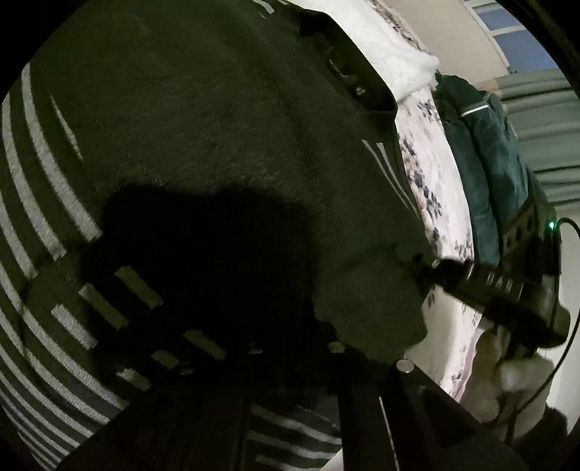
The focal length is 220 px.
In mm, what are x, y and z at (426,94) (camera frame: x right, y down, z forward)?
(284, -318, 319)

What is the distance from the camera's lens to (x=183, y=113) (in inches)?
4.19

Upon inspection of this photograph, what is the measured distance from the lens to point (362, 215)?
0.163 meters

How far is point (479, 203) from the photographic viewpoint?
0.361m

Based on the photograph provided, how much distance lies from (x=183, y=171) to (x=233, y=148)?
35mm

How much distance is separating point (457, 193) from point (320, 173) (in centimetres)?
35.4

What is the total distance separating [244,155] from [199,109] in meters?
0.045

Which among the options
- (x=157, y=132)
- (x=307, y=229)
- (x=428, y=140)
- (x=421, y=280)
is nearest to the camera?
(x=157, y=132)

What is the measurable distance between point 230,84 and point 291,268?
13.6cm

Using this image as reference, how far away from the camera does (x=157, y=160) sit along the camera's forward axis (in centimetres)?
10.2

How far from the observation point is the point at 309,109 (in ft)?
0.474

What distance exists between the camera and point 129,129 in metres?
0.089

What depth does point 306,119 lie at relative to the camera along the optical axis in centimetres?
14.3

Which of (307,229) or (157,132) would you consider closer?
(157,132)

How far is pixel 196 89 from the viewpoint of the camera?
10.9cm

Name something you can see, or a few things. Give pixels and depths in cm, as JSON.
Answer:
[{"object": "dark striped garment", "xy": [217, 126], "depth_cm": 12.0}]

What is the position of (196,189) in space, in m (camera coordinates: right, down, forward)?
(-0.054, -0.032, 0.115)

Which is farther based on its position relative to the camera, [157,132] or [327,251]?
[327,251]
